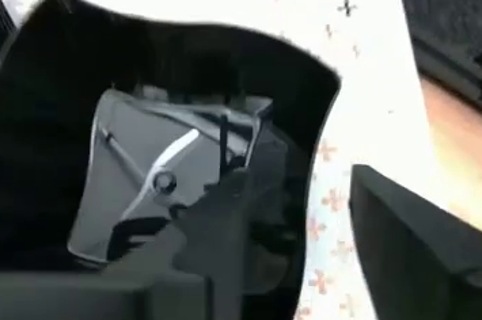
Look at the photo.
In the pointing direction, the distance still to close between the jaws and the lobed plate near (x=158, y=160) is 2.5 centimetres.
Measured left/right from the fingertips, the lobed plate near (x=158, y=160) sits 4.0 centimetres to the left.
